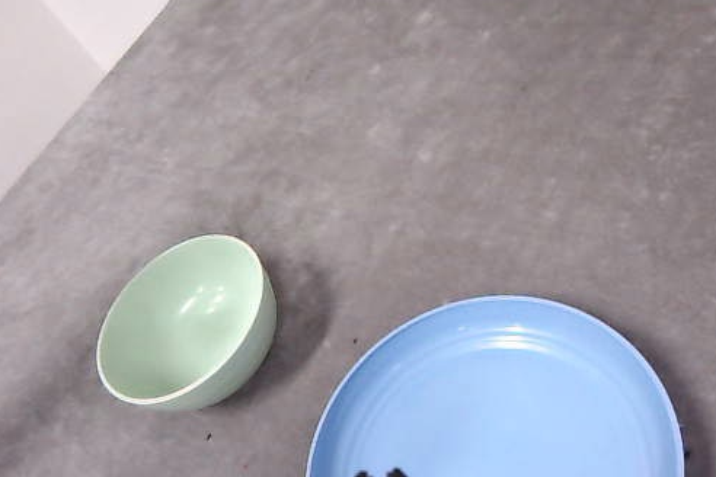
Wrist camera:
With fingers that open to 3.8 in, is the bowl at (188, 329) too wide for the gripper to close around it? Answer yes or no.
Yes.
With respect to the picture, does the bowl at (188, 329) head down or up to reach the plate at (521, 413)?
Down.
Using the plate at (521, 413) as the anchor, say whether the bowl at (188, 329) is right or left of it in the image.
Left.
